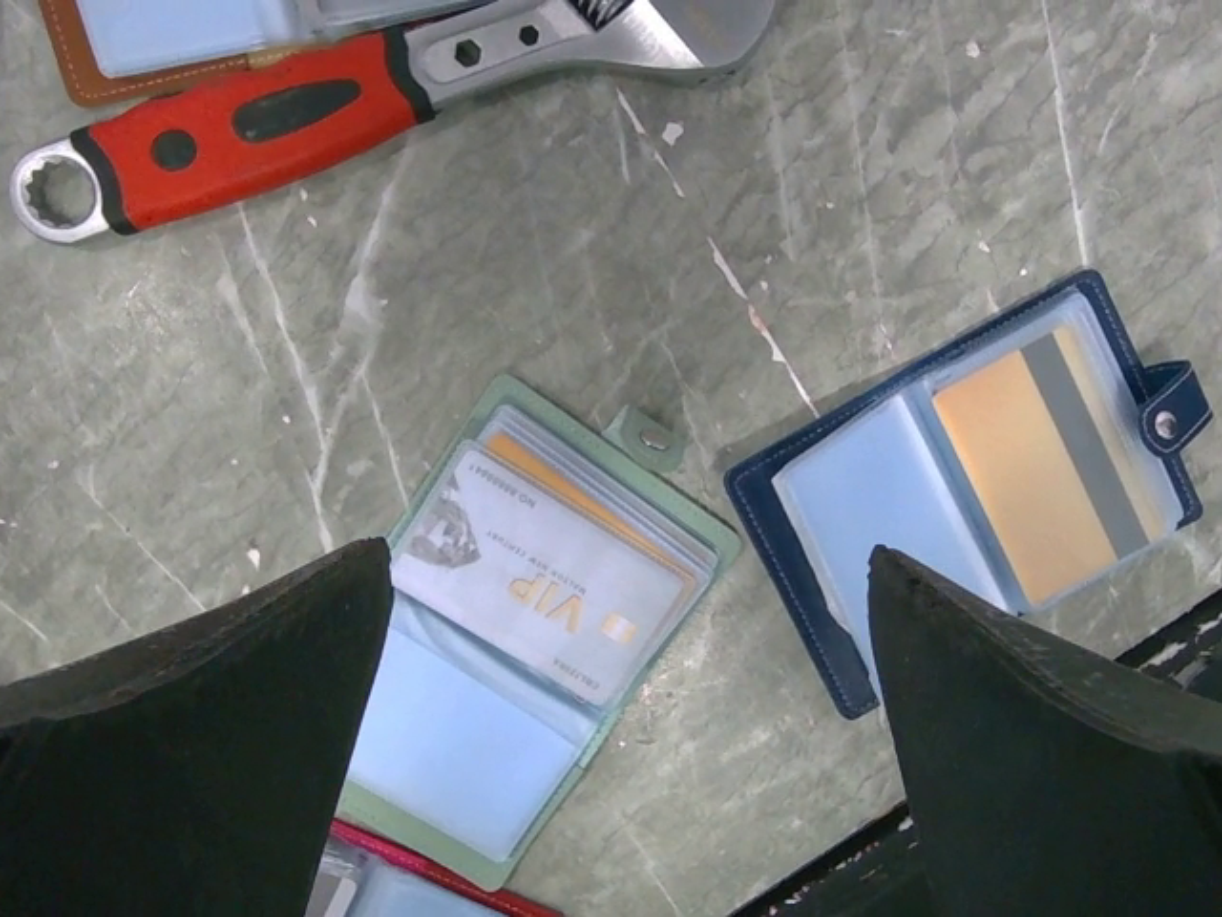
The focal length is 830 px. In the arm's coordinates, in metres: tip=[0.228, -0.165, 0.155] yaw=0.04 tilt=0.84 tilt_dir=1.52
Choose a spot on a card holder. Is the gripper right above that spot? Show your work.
Card holder: at (997, 467)
Going straight down, the gripper lands at: (605, 496)
Gap right in the picture ≈ 0.138 m
Gap up in the picture ≈ 0.011 m
Picture right, in the arm's axes = (cos(yaw), sin(yaw)) = (cos(0.04), sin(0.04)) = (0.999, 0.040)
Picture up, in the arm's axes = (-sin(yaw), cos(yaw)) = (-0.040, 0.999)
Move = gap right * picture right + gap up * picture up = 0.138 * (0.999, 0.040) + 0.011 * (-0.040, 0.999) = (0.137, 0.017) m
Goal = tip + move = (0.228, -0.165) + (0.137, 0.017) = (0.365, -0.148) m
Length of the move = sqrt(0.137^2 + 0.017^2) = 0.138 m
Lined up (within 0.02 m)? 0.138 >= 0.02, so no
